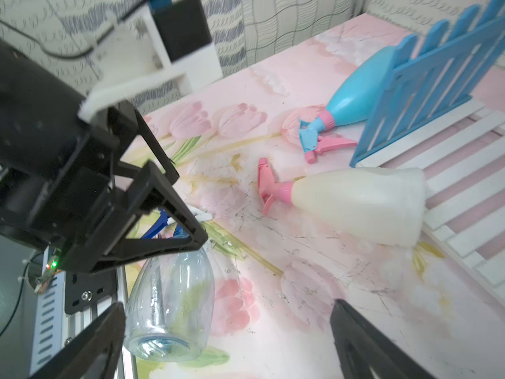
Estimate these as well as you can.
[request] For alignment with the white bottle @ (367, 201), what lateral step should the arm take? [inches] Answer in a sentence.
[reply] Centering the tool tip on the white bottle @ (367, 201) calls for a sideways translation of 5.7 inches right.
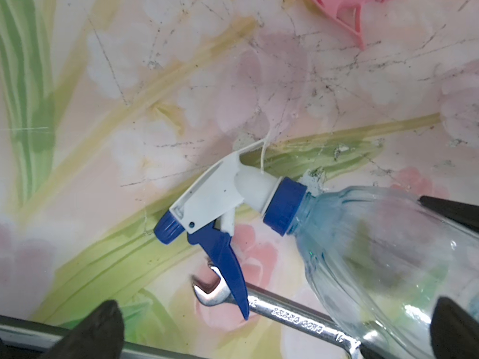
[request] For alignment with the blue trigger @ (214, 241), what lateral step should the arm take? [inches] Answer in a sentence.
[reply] Centering the tool tip on the blue trigger @ (214, 241) calls for a sideways translation of 1.5 inches left.
